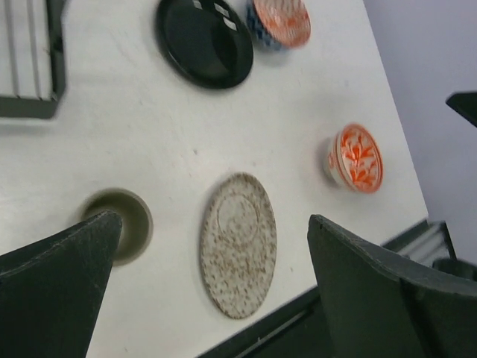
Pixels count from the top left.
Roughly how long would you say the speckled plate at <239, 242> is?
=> 18 cm end to end.
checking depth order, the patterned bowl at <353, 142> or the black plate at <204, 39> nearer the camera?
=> The black plate is closer to the camera.
